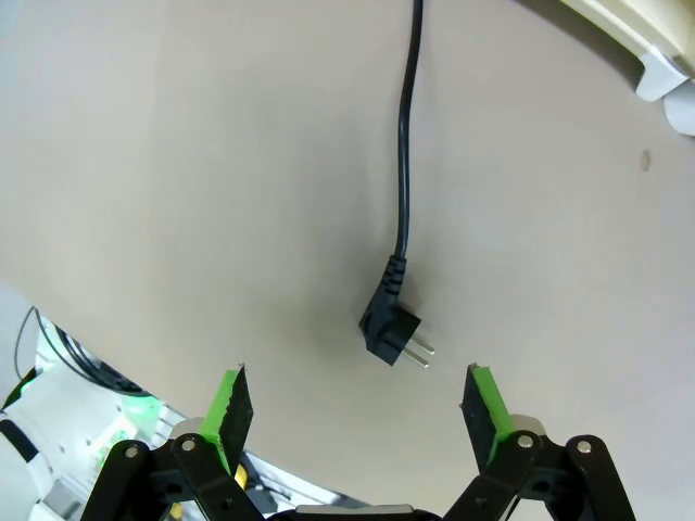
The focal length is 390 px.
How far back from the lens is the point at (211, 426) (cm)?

10.5

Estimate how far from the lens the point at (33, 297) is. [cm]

30.1

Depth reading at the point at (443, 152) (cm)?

24.1

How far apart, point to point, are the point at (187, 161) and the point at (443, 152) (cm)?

17.7

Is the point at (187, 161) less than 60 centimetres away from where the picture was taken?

Yes.

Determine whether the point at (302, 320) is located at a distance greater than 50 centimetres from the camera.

No.

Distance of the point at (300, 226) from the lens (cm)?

26.1

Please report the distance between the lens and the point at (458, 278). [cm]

25.8

